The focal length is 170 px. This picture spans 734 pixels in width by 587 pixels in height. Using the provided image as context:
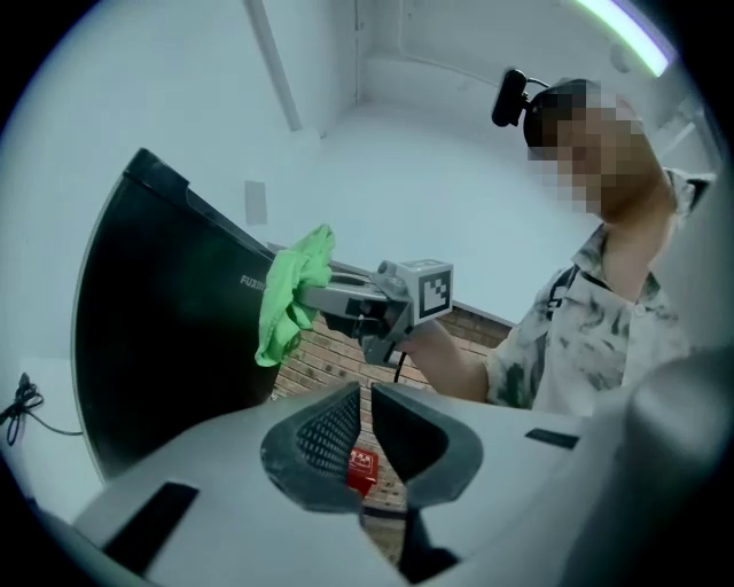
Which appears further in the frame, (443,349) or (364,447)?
(364,447)

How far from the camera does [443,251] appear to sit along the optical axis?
803 mm

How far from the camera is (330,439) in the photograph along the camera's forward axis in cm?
7.1

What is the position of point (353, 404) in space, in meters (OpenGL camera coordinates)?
(-0.008, -0.066, -0.095)

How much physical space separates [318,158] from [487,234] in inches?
44.63

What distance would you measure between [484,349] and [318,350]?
918 mm

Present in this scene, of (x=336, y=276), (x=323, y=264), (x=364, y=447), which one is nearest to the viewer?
(x=323, y=264)

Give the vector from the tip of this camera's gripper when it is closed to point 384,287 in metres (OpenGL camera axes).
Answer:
(0.014, 0.063, -0.102)

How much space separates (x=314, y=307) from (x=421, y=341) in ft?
0.527

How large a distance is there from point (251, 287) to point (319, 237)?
6.06 inches

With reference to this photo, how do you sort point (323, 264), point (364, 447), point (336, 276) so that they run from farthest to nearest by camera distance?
point (364, 447), point (336, 276), point (323, 264)

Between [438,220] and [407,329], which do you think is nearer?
[407,329]

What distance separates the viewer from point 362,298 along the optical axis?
0.601 ft

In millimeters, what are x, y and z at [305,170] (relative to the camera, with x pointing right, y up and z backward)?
(-366, 748, -875)

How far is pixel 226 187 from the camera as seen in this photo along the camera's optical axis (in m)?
0.602

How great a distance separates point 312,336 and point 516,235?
1332mm

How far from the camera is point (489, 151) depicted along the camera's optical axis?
3.236 ft

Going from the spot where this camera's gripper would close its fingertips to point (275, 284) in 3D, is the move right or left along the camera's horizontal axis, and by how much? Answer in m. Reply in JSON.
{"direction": "left", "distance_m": 0.095}

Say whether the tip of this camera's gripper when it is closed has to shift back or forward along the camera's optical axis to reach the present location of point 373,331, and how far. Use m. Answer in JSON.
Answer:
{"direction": "forward", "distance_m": 0.107}

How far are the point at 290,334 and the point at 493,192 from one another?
137.9 cm

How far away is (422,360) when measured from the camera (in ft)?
0.859

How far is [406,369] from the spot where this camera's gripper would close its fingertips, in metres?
0.822

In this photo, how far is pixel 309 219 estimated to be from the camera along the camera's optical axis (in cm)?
85.6

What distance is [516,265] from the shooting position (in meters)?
0.790

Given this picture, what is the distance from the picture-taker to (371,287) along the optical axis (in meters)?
0.216

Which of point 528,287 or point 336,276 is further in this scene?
point 528,287

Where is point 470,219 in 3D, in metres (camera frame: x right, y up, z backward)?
(0.583, 0.423, -0.843)
